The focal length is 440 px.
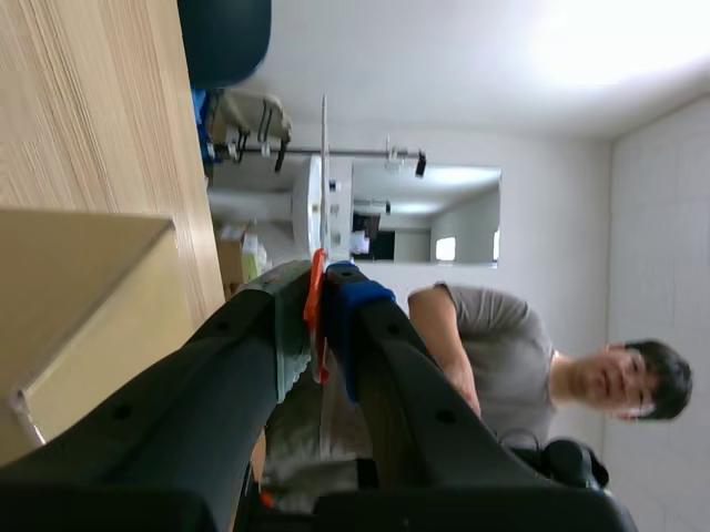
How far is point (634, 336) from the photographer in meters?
2.23

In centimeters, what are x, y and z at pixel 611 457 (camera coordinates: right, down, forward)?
(139.2, 108.0, 238.4)

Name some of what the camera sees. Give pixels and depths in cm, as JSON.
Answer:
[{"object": "grey shirt", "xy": [499, 345], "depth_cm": 102.3}]

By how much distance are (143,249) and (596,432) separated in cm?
290.4

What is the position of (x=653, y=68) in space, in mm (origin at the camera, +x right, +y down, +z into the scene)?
(1144, -765, 1674)

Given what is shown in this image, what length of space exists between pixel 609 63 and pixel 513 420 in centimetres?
144.5

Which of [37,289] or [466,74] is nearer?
[37,289]

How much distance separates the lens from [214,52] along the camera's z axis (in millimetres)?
487

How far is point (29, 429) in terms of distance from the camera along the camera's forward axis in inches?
4.27

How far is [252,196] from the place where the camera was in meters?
2.33

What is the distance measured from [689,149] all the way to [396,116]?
4.479ft

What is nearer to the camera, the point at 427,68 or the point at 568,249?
the point at 427,68

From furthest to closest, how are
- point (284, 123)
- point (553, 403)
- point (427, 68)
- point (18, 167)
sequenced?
point (284, 123), point (427, 68), point (553, 403), point (18, 167)

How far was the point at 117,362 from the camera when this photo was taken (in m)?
0.15

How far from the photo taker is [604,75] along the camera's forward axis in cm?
175.1

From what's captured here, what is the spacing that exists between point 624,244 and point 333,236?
1.60 m

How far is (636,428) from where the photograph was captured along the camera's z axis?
220.3 centimetres

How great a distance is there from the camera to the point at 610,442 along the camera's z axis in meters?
2.40
